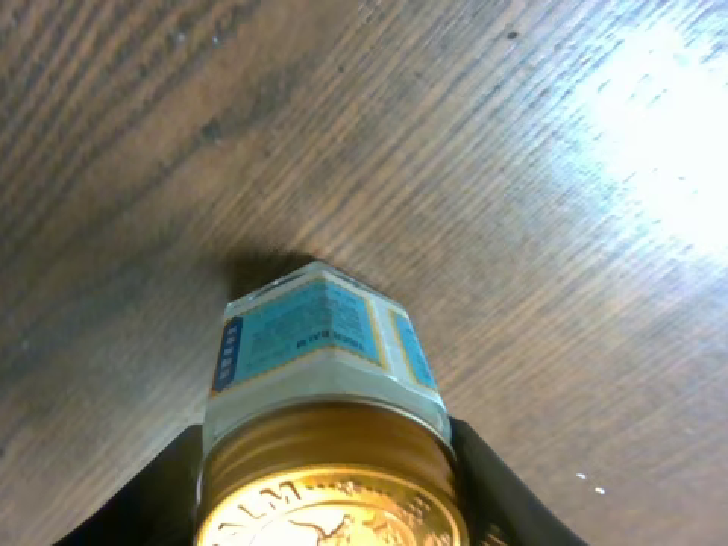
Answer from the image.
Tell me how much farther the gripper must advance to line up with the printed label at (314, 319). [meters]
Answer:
0.005 m
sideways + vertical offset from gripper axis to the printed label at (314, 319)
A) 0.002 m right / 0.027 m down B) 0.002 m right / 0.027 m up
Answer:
B) 0.002 m right / 0.027 m up
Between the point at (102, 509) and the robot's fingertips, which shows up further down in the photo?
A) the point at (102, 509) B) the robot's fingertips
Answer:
A) the point at (102, 509)
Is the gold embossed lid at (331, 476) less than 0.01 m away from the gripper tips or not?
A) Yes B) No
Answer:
B) No
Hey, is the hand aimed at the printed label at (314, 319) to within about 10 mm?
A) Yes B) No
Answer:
B) No
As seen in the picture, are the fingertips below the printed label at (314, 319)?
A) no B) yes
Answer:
B) yes
